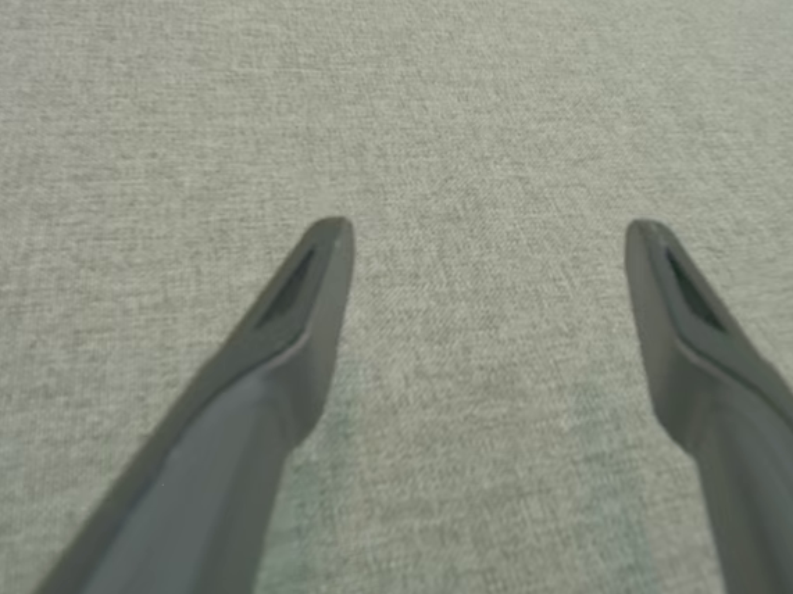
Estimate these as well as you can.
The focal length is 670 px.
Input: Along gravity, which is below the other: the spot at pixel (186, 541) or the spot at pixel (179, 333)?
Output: It's the spot at pixel (179, 333).
